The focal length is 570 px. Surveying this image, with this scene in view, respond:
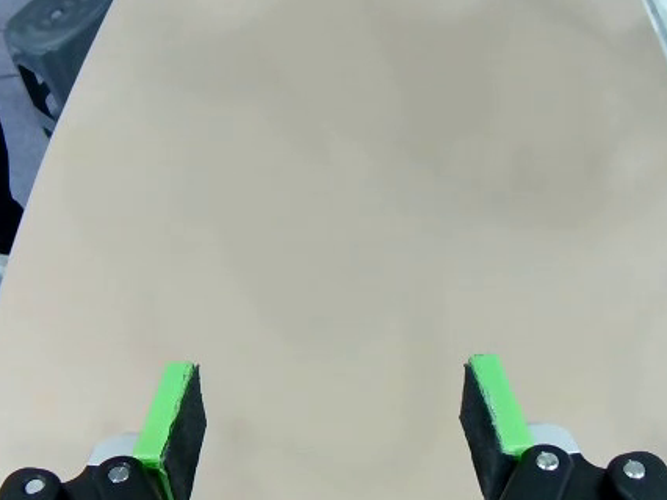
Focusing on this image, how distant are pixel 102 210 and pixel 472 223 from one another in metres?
0.29

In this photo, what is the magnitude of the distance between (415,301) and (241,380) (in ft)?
0.43

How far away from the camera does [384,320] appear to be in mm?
386

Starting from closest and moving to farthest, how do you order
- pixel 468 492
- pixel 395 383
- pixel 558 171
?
pixel 468 492
pixel 395 383
pixel 558 171

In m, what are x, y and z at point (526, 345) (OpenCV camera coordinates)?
(0.134, 0.067, 0.375)

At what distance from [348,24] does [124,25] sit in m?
0.23

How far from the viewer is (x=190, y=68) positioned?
1.623ft

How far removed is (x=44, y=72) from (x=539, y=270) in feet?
3.91

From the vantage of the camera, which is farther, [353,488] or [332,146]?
[332,146]

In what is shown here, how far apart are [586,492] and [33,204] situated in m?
0.47

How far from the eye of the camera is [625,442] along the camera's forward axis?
1.116 ft

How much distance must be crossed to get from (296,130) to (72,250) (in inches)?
8.07

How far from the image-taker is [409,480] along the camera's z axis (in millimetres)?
338

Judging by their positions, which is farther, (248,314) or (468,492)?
(248,314)

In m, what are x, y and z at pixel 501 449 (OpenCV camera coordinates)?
(0.033, 0.039, 0.103)

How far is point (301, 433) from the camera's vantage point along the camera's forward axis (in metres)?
0.35

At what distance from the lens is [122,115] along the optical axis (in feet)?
1.55

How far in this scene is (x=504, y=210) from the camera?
0.42m

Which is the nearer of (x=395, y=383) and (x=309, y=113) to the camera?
(x=395, y=383)

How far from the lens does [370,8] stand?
52.4 cm

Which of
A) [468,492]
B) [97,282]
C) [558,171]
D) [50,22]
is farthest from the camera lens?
[50,22]

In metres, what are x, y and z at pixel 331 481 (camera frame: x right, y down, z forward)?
(-0.001, 0.146, 0.339)

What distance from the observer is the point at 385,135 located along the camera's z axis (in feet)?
1.49
